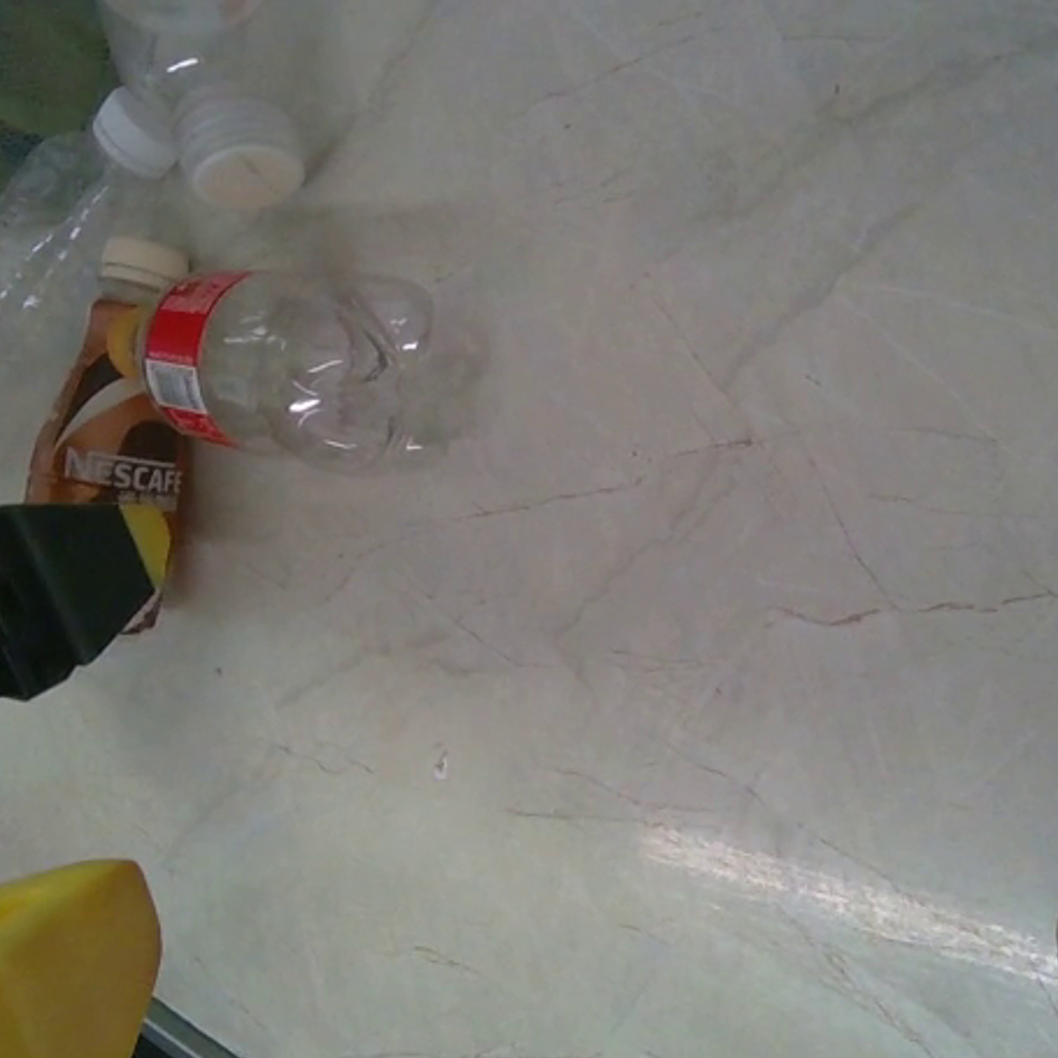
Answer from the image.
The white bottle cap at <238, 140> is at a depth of 30.0 cm.
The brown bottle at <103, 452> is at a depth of 36.1 cm.
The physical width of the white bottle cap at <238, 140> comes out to 3.8 cm.
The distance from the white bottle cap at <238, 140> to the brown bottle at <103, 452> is 13.8 cm.
